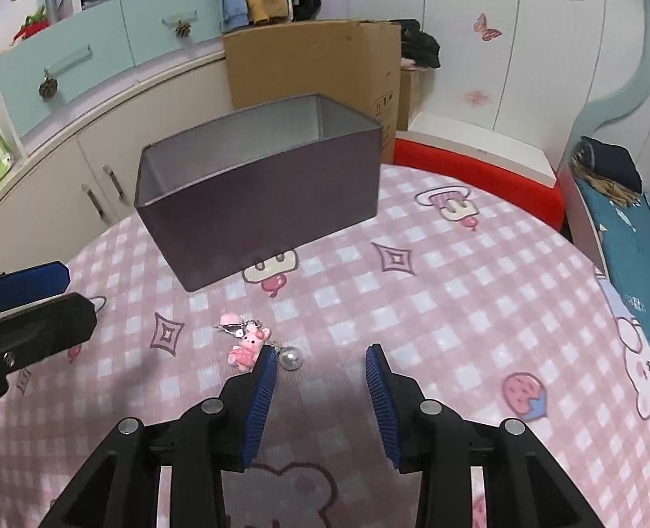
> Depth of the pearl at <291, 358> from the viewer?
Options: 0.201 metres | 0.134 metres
0.134 metres
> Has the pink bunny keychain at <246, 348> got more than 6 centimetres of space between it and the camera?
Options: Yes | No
Yes
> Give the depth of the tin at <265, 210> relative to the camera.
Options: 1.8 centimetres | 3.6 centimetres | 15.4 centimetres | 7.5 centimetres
15.4 centimetres
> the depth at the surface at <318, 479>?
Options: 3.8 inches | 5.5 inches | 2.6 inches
3.8 inches
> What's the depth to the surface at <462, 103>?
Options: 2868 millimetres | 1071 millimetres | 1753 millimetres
1071 millimetres
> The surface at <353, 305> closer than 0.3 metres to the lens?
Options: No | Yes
Yes
